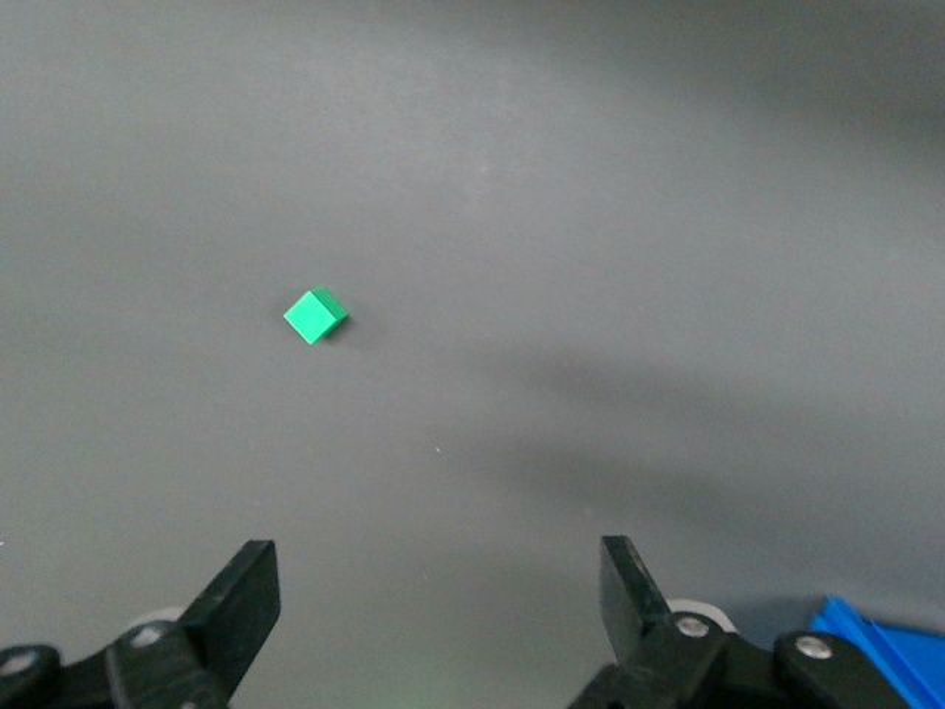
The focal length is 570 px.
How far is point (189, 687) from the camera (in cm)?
8.6
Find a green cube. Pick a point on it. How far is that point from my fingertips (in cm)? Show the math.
Where the fingertips would meet: at (441, 577), depth ≈ 16.4 cm
Green cube: at (316, 313), depth ≈ 53.4 cm
Ahead = object depth - fingertip depth = 53.4 - 16.4 = 37.0 cm
Right of the fingertips ≈ -13.9 cm
Down from the fingertips ≈ -10.6 cm
Total distance = √(ahead² + right² + down²) = √(37.0² + (-13.9)² + (-10.6)²) = 40.9 cm
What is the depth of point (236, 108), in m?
0.497
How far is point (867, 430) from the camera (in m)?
0.533
